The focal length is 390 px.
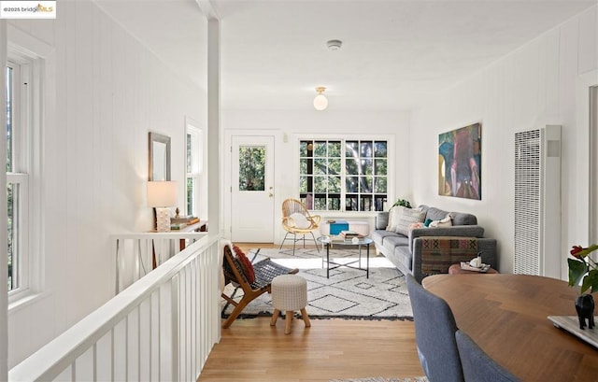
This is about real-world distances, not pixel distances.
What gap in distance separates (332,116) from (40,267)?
5725 millimetres

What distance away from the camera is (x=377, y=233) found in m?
5.95

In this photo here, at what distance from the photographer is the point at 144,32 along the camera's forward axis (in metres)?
3.42

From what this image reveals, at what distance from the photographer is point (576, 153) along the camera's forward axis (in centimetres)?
298

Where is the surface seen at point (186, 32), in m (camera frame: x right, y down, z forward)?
(-0.99, -1.40, 3.42)

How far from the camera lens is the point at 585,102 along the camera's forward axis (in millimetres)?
2859

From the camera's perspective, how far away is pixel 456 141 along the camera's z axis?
16.9 feet

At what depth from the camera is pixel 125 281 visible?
328cm

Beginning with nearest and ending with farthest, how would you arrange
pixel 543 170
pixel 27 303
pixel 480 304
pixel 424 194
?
pixel 480 304 → pixel 27 303 → pixel 543 170 → pixel 424 194

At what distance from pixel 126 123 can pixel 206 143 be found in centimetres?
292

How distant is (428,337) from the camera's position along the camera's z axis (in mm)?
1323

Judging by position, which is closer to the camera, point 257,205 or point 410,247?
point 410,247

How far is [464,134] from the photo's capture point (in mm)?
4906

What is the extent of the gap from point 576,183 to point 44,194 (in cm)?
368

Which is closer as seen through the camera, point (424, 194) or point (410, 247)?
point (410, 247)

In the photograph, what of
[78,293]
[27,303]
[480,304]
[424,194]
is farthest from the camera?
[424,194]

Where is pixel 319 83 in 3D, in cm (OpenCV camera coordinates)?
(27, -144, 520)

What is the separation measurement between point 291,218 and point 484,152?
10.9 feet

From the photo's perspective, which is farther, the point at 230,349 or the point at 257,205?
the point at 257,205

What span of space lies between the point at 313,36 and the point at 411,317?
8.71 feet

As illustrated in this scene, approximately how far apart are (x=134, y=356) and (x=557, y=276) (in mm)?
3140

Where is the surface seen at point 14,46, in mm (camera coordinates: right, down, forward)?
(-1528, -778, 2084)

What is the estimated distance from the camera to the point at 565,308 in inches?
62.2
